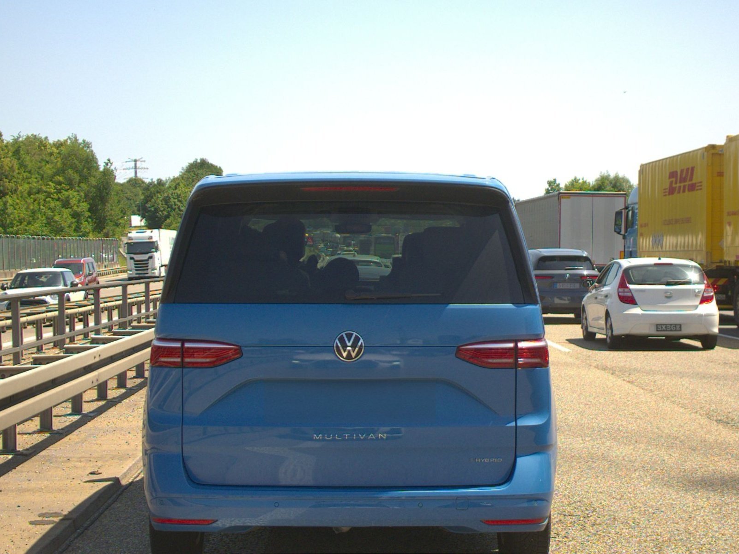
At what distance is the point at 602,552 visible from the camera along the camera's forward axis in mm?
7987

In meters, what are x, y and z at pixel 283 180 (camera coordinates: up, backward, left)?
(0.45, -7.47, 0.40)

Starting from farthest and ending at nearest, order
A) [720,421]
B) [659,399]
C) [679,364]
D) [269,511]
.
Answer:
1. [679,364]
2. [659,399]
3. [720,421]
4. [269,511]

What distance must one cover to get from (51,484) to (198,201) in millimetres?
3485

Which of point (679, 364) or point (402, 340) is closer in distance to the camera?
point (402, 340)

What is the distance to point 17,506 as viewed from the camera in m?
8.83

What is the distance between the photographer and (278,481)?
6818 millimetres

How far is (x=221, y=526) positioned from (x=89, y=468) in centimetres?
389

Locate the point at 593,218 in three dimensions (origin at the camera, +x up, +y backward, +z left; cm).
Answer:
(220, -5972, -844)

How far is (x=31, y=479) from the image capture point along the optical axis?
32.9ft

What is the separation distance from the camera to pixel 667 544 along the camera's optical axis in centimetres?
831

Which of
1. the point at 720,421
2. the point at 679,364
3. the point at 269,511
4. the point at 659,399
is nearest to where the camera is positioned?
the point at 269,511

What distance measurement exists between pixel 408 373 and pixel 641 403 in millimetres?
9697

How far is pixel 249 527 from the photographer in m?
6.71

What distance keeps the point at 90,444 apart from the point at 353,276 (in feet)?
16.4

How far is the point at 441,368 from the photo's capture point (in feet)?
22.3

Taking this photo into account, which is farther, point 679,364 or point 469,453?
point 679,364

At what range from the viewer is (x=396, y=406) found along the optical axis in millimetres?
6867

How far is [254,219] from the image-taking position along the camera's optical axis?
22.6 feet

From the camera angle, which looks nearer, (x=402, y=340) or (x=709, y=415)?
(x=402, y=340)

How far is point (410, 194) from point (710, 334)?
62.9ft

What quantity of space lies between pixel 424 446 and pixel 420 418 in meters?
0.12

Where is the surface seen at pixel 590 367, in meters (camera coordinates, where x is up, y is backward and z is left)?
(-1.20, -21.01, -2.94)
